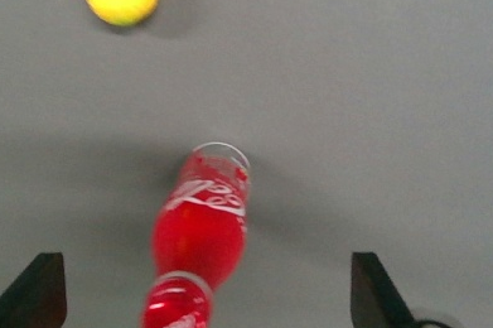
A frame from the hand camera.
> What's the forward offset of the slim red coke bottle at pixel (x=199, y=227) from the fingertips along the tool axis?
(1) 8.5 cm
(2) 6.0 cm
(1)
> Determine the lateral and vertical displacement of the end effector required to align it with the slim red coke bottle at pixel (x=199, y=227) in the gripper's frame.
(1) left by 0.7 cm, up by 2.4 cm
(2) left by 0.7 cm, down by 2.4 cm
(2)
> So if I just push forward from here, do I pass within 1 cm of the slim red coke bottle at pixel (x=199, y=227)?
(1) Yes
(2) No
(2)
